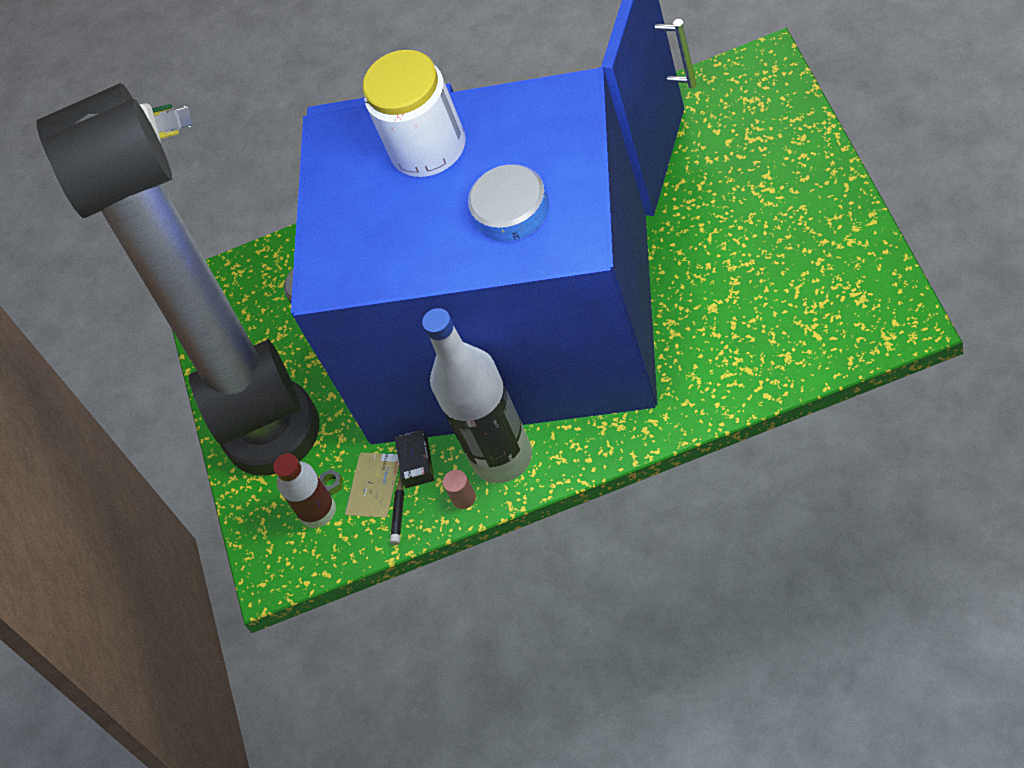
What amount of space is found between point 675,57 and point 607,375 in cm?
134.6

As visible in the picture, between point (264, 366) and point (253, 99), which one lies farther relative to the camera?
point (253, 99)

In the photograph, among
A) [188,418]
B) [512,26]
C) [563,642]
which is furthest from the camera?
[512,26]

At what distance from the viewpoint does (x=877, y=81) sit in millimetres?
3206

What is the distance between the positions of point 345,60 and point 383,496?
1511 millimetres

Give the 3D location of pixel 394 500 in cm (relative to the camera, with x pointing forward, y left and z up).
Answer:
(220.9, 14.1, -14.0)

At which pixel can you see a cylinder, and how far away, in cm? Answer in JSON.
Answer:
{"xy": [459, 489], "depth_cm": 215.5}

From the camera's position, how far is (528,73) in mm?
3402

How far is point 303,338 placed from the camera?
7.805ft

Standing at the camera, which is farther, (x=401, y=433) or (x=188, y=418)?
(x=188, y=418)

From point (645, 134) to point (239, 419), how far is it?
605 millimetres

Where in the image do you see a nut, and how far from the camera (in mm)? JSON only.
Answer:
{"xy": [330, 476], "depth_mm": 2252}

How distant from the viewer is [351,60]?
3.522 meters

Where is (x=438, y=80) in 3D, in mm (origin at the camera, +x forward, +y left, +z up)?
(2011, 80, 331)

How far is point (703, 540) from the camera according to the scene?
2826 mm

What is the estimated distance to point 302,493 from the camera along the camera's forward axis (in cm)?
215.8

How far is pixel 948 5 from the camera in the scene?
3.257 metres

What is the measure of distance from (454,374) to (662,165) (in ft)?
1.640

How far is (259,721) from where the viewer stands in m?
2.841
